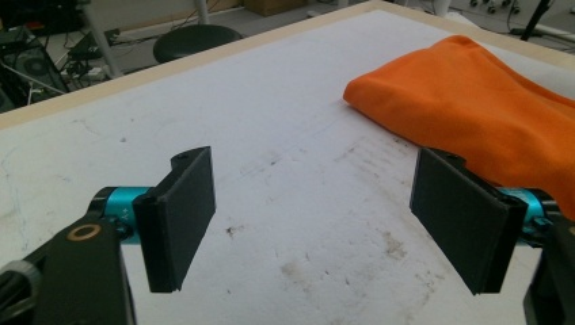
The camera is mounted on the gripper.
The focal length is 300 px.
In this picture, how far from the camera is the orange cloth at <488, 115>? 24.2 centimetres
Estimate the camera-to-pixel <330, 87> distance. 36.1 centimetres
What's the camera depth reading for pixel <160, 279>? 7.7 centimetres
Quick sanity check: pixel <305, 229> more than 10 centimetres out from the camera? yes
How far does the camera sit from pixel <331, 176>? 25.4 centimetres
